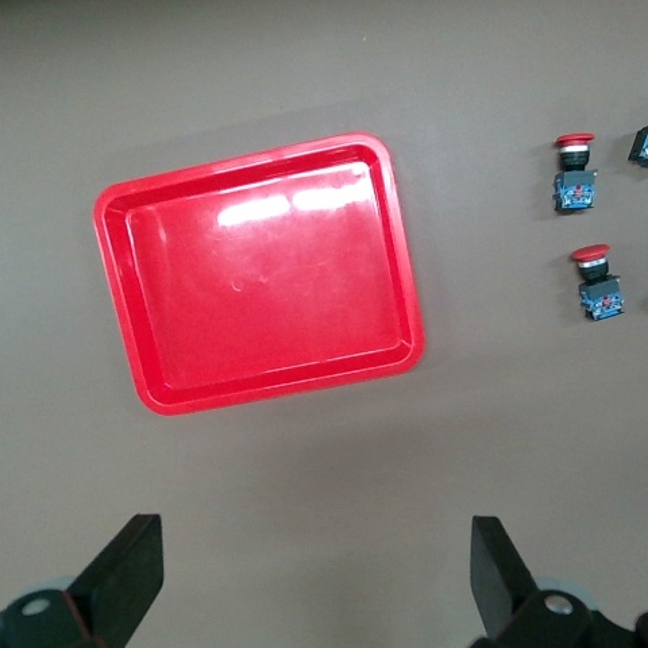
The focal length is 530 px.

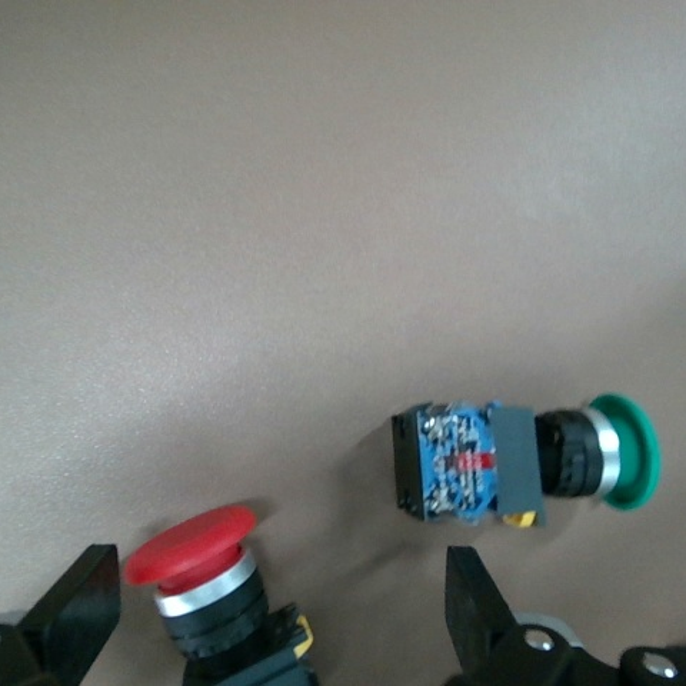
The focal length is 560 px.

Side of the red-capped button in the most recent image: left.
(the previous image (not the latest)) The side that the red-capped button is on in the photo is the right.
